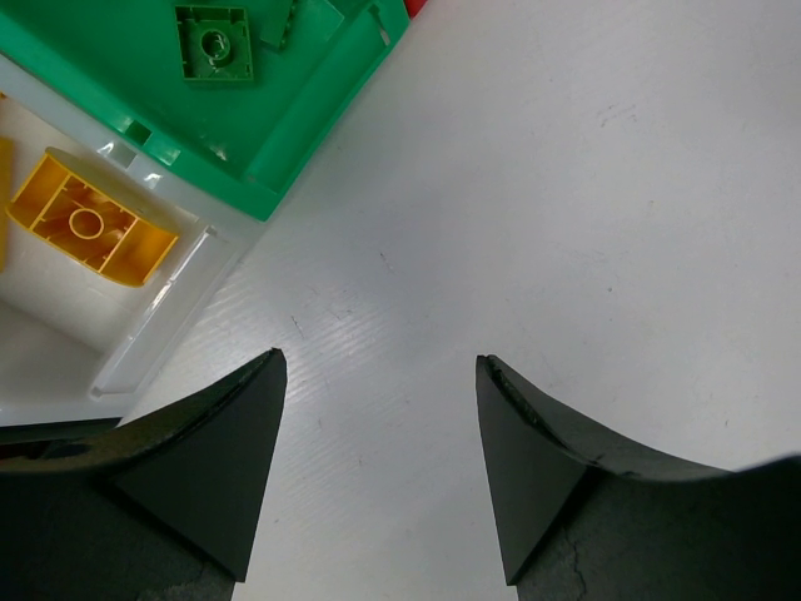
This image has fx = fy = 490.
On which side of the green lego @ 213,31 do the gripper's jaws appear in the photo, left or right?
right
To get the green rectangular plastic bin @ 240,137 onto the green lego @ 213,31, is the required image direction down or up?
up
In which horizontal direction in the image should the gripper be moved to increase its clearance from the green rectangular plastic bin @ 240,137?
right
